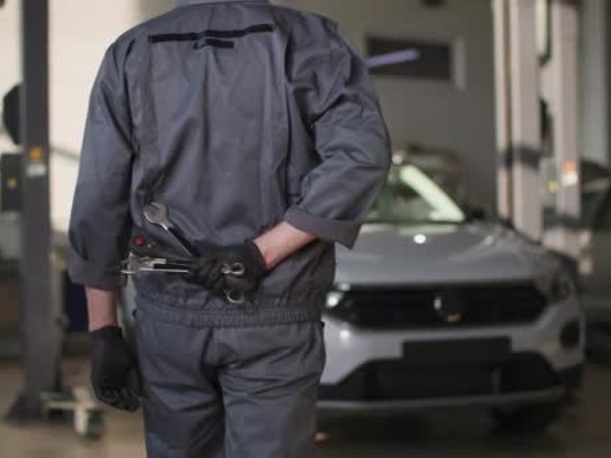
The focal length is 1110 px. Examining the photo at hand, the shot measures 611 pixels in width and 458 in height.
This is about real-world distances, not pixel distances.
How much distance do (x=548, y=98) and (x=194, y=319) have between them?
755cm

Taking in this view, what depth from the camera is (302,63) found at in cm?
207

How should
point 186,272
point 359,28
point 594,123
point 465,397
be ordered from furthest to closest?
1. point 594,123
2. point 359,28
3. point 465,397
4. point 186,272

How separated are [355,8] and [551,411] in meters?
9.20

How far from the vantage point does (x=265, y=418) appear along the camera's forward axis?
2.01 metres

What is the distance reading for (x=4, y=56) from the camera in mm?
9006

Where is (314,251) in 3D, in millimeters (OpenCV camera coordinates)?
(16, 42, 2078)

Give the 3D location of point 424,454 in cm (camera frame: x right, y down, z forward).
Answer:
(54, 103, 505)

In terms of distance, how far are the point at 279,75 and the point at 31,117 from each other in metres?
4.40

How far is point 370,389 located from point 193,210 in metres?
2.70

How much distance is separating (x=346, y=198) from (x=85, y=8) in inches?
149

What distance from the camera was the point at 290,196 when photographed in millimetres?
2092

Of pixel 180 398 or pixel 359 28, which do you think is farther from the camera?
pixel 359 28

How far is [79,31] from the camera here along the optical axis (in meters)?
5.45

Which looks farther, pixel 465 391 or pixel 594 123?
pixel 594 123

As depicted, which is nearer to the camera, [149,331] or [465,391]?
[149,331]

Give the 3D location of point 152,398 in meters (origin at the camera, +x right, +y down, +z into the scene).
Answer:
(-0.29, 0.32, 2.11)

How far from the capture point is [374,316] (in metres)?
4.73

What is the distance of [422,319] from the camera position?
4.76 meters

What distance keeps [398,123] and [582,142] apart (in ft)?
12.2

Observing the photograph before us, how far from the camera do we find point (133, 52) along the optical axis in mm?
2105

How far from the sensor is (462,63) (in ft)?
49.9

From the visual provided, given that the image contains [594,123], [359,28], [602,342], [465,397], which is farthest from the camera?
[594,123]
